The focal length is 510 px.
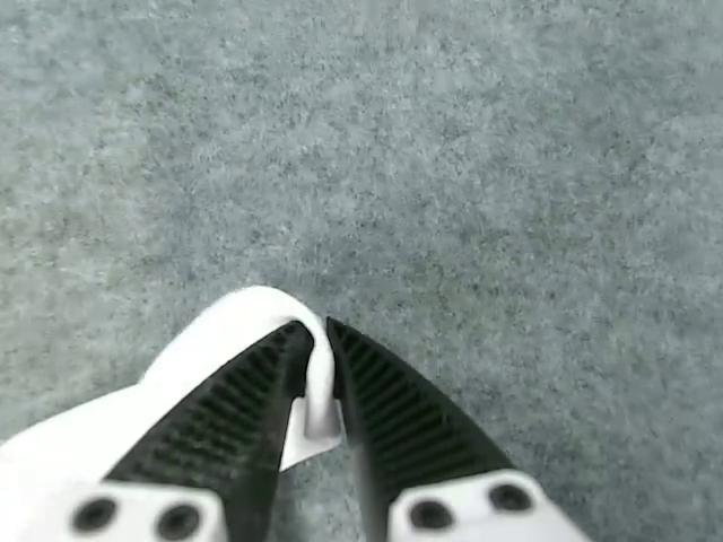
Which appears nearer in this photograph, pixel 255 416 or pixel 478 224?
pixel 255 416

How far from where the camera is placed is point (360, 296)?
0.560ft

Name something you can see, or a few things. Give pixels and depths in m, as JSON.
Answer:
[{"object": "white cloth", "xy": [220, 340], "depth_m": 0.154}]

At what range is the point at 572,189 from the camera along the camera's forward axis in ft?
0.58

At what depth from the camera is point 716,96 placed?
0.18 metres

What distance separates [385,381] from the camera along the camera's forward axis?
0.11 meters

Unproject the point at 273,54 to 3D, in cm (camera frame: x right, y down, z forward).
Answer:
(-2.8, -7.3, 18.0)

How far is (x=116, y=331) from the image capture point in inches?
6.50

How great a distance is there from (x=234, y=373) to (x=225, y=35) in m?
0.13

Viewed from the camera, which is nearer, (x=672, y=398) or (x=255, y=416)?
(x=255, y=416)

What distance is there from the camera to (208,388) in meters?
0.10

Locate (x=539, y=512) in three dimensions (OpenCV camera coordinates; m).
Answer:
(0.027, 0.036, 0.074)

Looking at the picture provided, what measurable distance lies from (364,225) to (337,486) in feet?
0.28

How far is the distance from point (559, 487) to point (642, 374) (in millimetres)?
45

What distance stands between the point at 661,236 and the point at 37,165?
210 millimetres

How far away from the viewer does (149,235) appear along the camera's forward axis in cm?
16.9

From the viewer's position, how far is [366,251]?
0.17m
